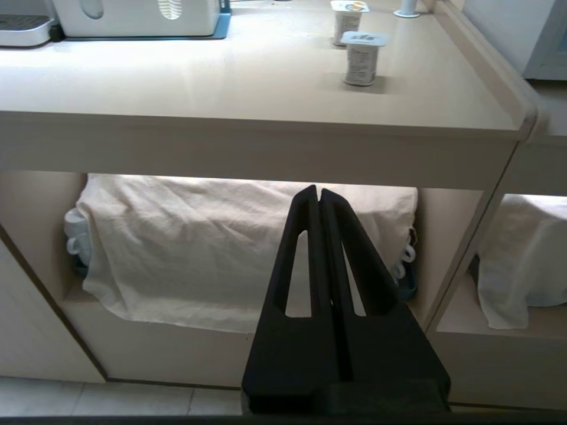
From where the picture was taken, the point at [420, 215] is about 83 cm away.
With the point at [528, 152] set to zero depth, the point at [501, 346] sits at 34 cm.
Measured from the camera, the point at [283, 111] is 51 cm away.
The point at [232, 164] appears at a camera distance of 54 cm.
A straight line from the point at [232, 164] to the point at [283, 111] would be 10 cm long.
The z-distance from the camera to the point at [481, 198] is 56 cm.
